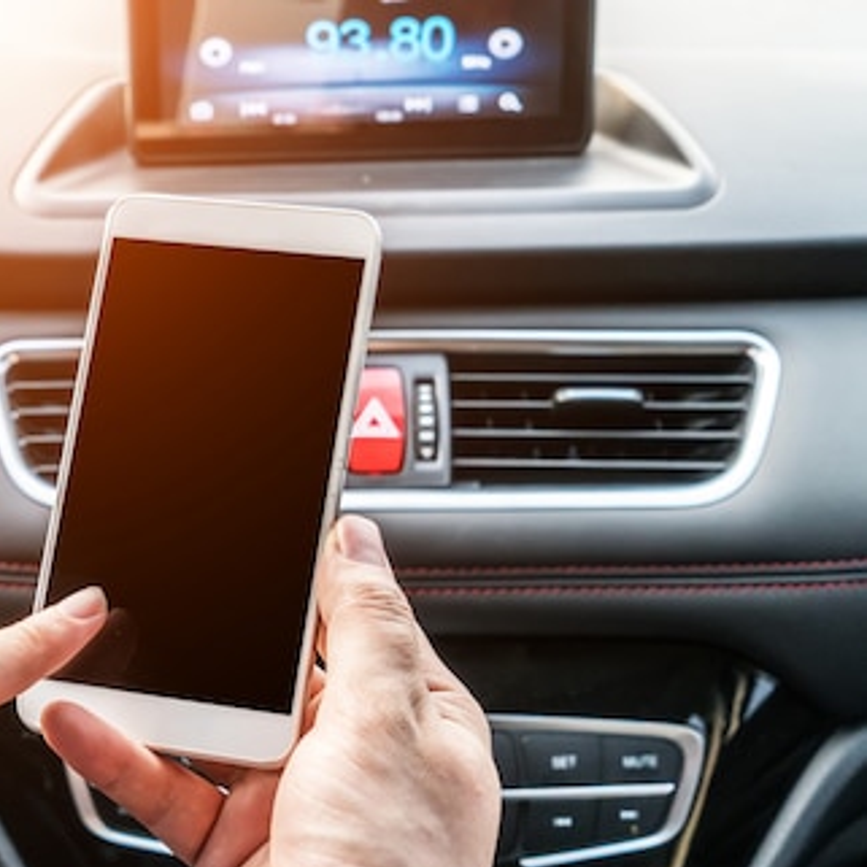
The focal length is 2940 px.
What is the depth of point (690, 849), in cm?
111.8
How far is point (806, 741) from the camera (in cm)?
110.8
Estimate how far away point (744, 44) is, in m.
1.187
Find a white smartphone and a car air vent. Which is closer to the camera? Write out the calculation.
White smartphone: at (206, 465), depth ≈ 85.2 cm
Car air vent: at (501, 417), depth ≈ 107.6 cm
Depths: 85.2 < 107.6
Answer: white smartphone
